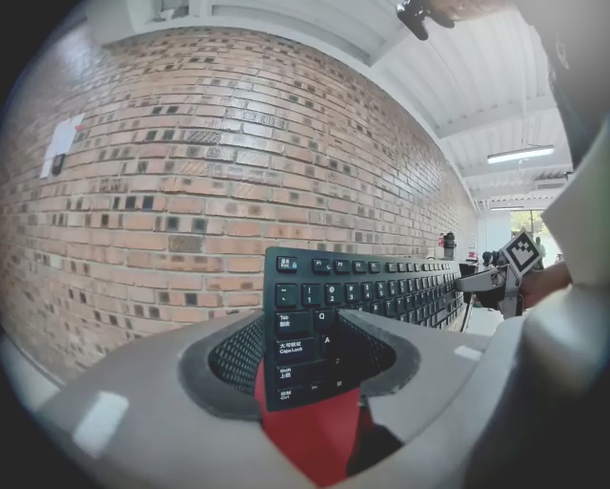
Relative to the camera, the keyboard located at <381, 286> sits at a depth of 113 mm.
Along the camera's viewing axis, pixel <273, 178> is 480 mm out.
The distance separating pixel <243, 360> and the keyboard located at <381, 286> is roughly 115 mm.
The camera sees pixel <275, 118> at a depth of 468 mm.
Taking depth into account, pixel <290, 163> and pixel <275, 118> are 209 mm apart.
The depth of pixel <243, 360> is 62 mm.
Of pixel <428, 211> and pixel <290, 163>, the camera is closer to pixel <290, 163>.
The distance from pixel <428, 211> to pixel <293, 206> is 1213 mm.
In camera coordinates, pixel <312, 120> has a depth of 534 mm.
